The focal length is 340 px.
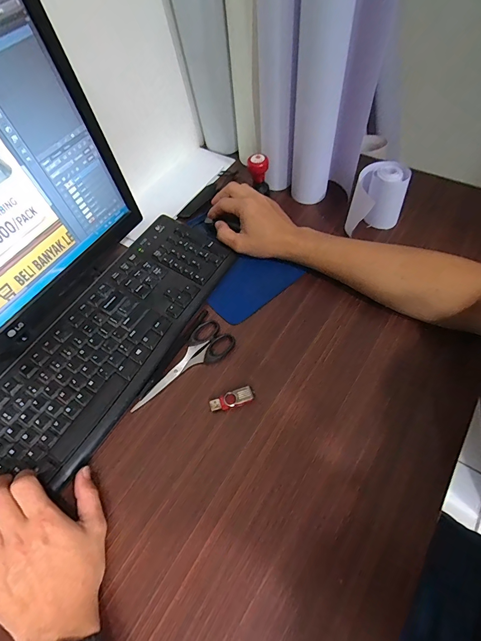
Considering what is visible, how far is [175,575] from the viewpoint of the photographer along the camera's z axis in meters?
0.329

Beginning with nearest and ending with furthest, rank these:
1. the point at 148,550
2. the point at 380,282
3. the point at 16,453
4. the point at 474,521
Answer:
the point at 148,550, the point at 16,453, the point at 380,282, the point at 474,521

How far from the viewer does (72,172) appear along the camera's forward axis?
1.236 ft

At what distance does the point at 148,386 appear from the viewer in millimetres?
424

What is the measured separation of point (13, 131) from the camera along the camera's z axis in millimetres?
314

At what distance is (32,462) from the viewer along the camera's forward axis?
375mm

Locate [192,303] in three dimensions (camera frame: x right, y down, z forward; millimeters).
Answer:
(-67, -23, 474)

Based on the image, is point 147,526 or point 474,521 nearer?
point 147,526

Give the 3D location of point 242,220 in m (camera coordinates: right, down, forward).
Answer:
(0.003, -0.145, 0.495)

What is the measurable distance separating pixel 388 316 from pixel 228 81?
0.455 meters

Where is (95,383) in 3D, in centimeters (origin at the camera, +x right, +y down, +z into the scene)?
(-17.8, 7.8, 41.9)

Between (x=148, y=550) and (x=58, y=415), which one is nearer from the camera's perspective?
(x=148, y=550)

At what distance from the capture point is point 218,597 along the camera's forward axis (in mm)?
318

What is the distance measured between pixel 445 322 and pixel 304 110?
36.6 cm

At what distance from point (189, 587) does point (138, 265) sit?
393 mm

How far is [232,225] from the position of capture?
52.9 cm

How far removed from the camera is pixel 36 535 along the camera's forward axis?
0.301 meters

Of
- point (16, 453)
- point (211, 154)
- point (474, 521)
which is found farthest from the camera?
point (474, 521)

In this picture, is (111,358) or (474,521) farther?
(474,521)

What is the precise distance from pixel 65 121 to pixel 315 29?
1.101 feet

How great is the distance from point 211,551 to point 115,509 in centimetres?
11.1

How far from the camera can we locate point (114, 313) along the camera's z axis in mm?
462

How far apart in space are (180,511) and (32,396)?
0.728 feet
